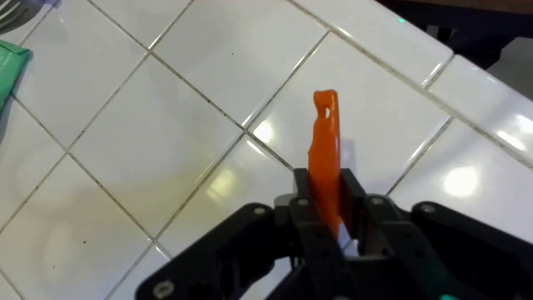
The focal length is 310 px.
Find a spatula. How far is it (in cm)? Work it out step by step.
Pixel: (324, 154)
Endpoints: (308, 165), (339, 164)
Size in the image = sqrt((339 - 308)^2 + (165 - 164)^2) = 31 px
Actual size: about 1.6 cm
Depth = focal length * actual size / size in the image = 310 * 1.6 / 31 = 16.0 cm
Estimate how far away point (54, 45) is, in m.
0.285
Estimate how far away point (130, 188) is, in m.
0.253
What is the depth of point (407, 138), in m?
0.220
